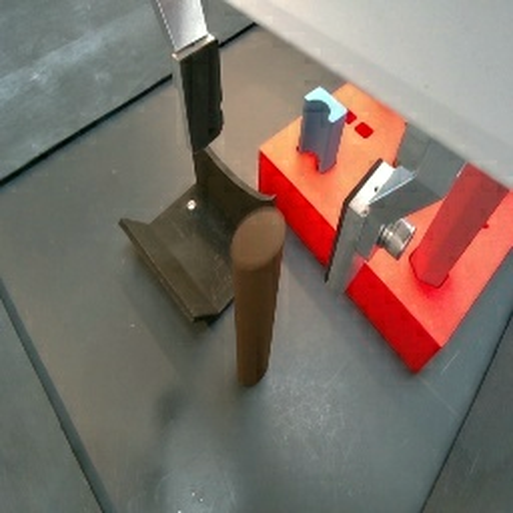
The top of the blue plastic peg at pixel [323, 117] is 10.0 cm above the table.
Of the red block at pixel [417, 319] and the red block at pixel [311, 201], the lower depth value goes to the red block at pixel [417, 319].
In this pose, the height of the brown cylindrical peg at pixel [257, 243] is 15.0 cm.
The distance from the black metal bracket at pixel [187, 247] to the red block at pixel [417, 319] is 22.9 cm.
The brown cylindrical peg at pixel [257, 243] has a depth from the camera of 16.9 cm.
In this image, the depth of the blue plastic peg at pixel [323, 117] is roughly 31.1 cm.
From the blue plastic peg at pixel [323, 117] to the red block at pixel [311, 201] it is 6.4 cm.
